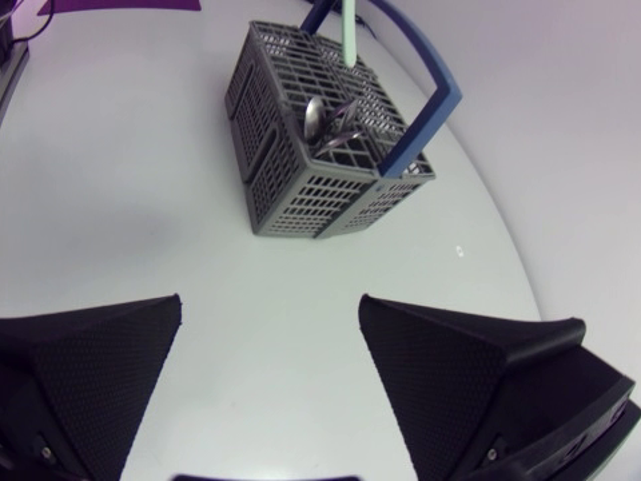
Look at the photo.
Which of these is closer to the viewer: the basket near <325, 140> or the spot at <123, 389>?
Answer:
the spot at <123, 389>
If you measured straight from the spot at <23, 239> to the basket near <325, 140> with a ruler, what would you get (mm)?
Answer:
270 mm
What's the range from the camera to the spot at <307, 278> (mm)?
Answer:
298 mm
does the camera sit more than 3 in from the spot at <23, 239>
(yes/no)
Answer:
yes
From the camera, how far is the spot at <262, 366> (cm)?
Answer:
24 cm
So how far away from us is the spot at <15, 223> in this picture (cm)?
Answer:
17 cm
